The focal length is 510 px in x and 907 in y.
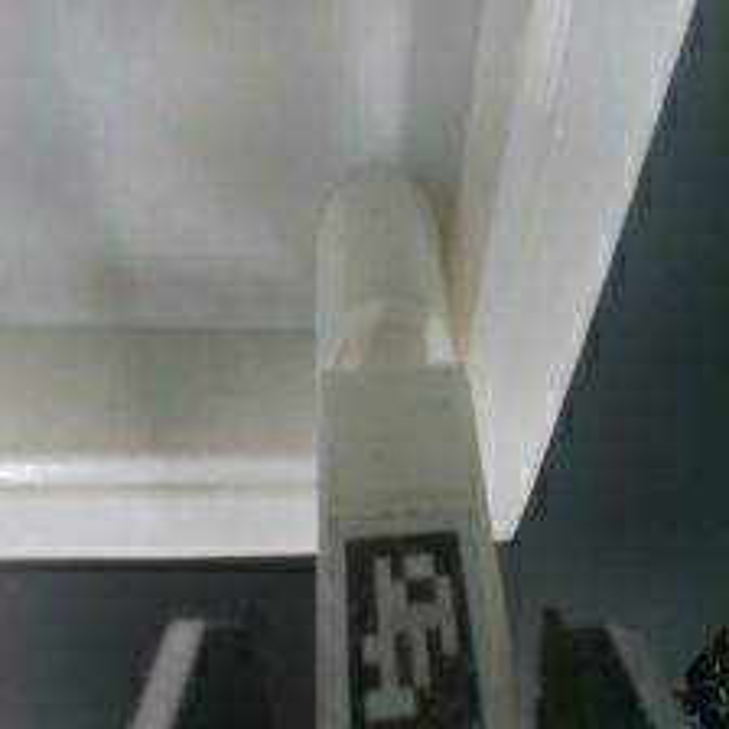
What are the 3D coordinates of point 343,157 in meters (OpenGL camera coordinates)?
(-0.007, 0.029, -0.130)

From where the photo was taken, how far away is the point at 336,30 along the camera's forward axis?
0.115m

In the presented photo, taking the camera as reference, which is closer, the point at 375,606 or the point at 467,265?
the point at 375,606

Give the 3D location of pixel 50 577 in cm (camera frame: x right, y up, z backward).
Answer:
(-13.7, -5.3, -22.1)

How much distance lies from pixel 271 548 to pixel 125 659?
150mm

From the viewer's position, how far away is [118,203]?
134 millimetres

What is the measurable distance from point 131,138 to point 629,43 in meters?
0.109

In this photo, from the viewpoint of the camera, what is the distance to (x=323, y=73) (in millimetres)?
120

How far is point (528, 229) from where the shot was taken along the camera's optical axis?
0.344ft

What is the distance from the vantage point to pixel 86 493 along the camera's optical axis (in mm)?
141

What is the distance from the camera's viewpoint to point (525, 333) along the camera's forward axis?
11.9cm

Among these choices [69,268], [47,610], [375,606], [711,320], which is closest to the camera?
[375,606]

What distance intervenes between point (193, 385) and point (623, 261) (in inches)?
4.98

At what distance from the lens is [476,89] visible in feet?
0.382

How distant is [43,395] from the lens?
14.2 cm

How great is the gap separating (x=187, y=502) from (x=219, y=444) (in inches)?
0.59

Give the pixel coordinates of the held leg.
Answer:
[405,359]

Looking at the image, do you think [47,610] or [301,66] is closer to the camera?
[301,66]
